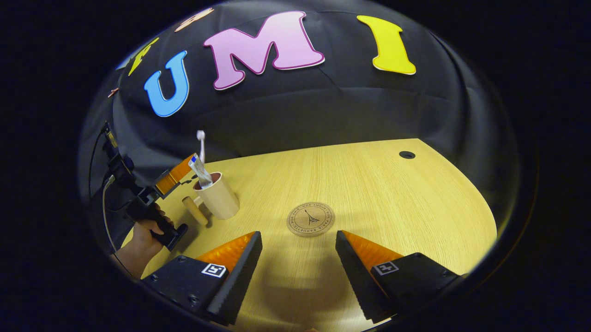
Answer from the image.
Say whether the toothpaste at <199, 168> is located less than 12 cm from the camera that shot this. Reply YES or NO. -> NO
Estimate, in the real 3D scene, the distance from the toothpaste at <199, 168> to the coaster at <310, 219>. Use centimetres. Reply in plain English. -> The coaster at <310, 219> lies at a distance from the toothpaste at <199, 168> of about 24.4 cm.
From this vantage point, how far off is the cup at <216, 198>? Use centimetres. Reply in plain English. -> Measured from the camera, the cup at <216, 198> is 27.5 cm away.
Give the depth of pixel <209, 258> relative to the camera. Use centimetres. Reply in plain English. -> The distance from the camera to pixel <209, 258> is 8.1 cm.
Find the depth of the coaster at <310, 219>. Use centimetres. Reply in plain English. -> The picture puts the coaster at <310, 219> at a depth of 27.4 cm.
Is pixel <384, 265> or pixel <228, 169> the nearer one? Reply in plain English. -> In this photo, of pixel <384, 265> and pixel <228, 169>, the one closer to the camera is pixel <384, 265>.
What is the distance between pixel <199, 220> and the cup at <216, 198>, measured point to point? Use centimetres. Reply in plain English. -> Pixel <199, 220> and the cup at <216, 198> sit about 7.2 cm from each other.
